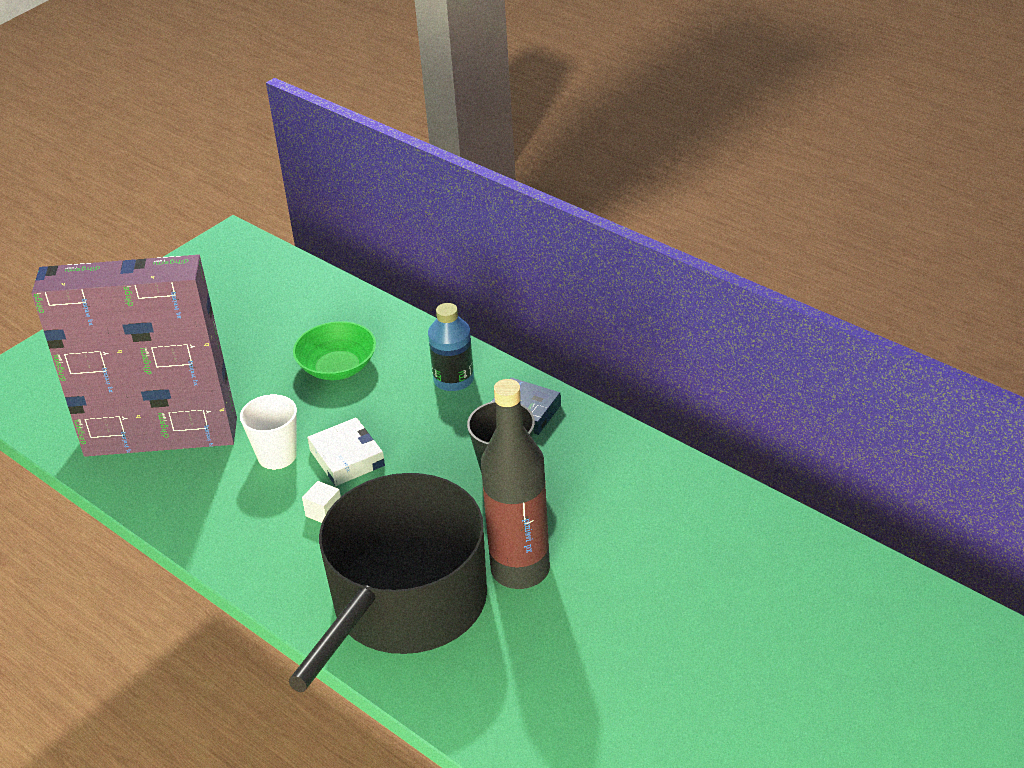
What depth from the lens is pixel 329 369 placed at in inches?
89.36

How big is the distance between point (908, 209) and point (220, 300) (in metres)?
1.95

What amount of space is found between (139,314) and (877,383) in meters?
0.97

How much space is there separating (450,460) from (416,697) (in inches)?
16.03

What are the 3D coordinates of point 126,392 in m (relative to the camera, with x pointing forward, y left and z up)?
(2.086, 0.526, -0.012)

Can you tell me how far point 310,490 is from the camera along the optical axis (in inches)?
79.86

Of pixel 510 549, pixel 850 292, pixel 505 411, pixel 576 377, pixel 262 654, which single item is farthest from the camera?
pixel 850 292

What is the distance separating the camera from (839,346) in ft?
6.54

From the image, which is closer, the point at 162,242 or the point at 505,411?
the point at 505,411

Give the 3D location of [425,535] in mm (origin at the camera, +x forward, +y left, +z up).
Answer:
(1991, 113, -197)

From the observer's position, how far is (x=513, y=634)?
186.6 centimetres

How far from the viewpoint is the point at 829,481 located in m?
2.14

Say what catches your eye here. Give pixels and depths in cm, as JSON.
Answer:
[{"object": "cup", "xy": [271, 429], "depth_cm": 214.0}, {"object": "bottle", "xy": [450, 349], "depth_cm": 217.3}]

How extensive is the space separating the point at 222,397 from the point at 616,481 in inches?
21.73

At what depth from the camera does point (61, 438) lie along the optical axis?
219.0 centimetres

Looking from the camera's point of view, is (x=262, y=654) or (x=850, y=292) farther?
(x=850, y=292)

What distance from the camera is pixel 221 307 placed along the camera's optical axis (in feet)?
7.90

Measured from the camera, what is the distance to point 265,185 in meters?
3.96
